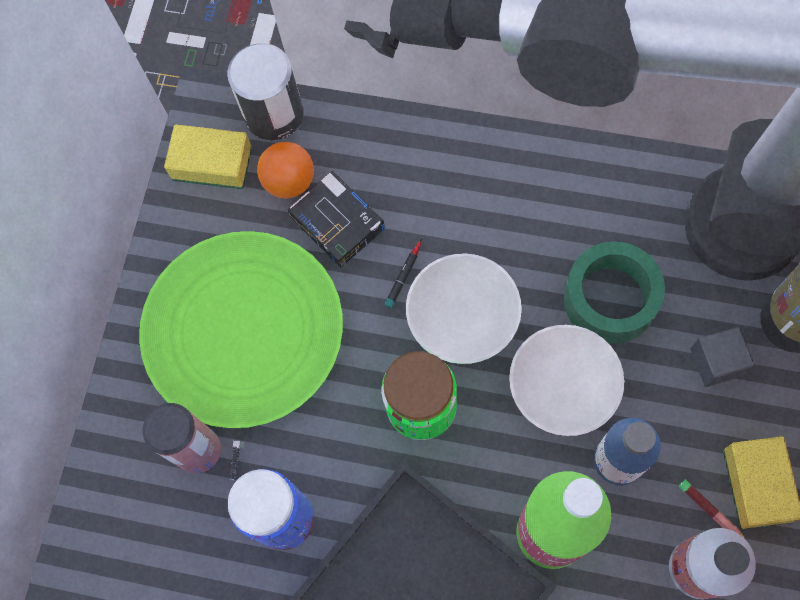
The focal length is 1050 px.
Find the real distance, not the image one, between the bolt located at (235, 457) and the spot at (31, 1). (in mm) Around 527mm.
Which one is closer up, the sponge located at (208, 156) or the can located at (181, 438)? The can.
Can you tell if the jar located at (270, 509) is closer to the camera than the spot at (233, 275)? Yes.
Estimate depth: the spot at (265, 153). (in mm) Around 1227mm.
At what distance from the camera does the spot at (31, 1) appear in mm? Around 1072mm.
